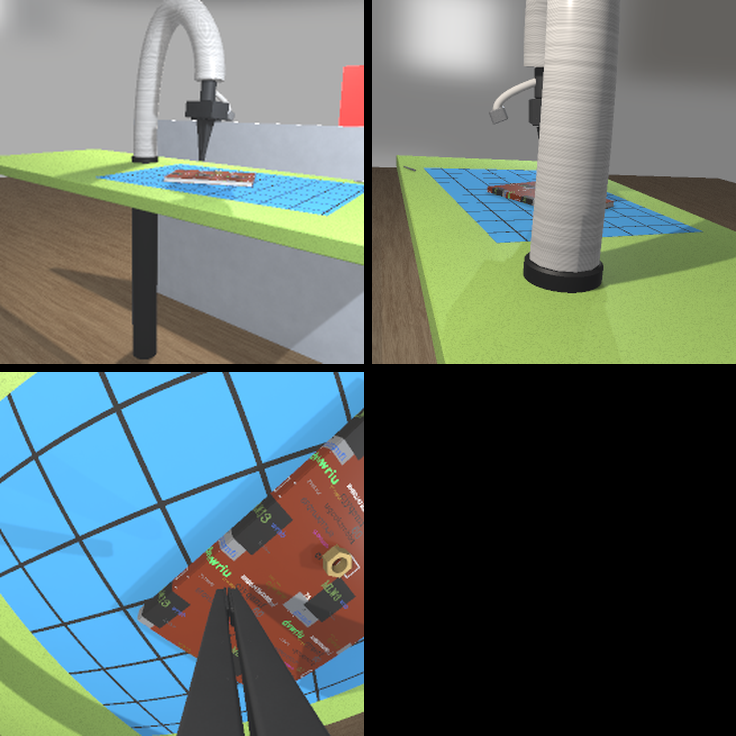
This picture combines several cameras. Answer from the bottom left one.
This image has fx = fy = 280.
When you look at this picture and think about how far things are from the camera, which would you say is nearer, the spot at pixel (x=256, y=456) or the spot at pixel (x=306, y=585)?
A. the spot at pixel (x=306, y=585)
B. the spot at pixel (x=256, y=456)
B
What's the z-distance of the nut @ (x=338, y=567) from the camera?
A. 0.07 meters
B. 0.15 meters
B
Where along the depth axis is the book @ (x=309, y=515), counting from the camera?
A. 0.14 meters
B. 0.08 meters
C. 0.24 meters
A
